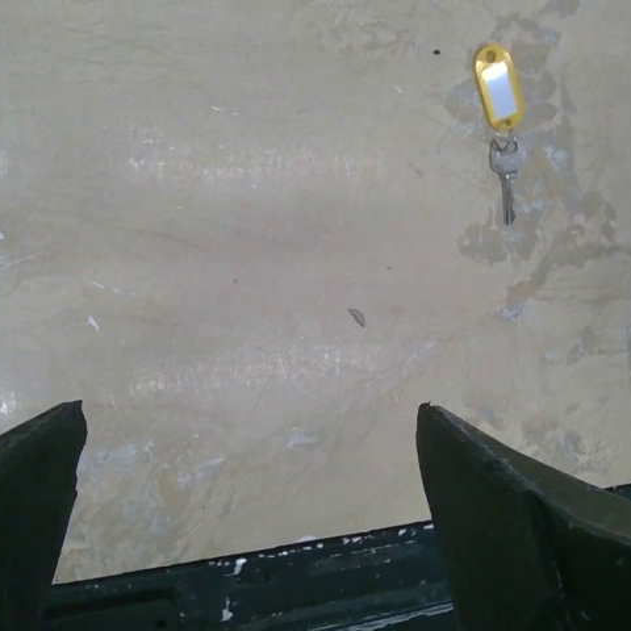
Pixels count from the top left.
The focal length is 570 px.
Considering only the image, should the thin metal key at (506,157) be slid left or right to align with the gripper? Return JSON. Answer: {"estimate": "left"}
In this image, should the gripper shift left or right to narrow the gap between itself and the yellow tag at (494,71)? Return JSON. Answer: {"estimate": "right"}
If the gripper moves 40 centimetres forward, will its fingertips undershoot the yellow tag at (494,71)? Return JSON. Answer: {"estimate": false}
With a forward move of 10 centimetres, do the fingertips end up short of where they'd be level with the thin metal key at (506,157)? Return JSON. Answer: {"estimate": true}
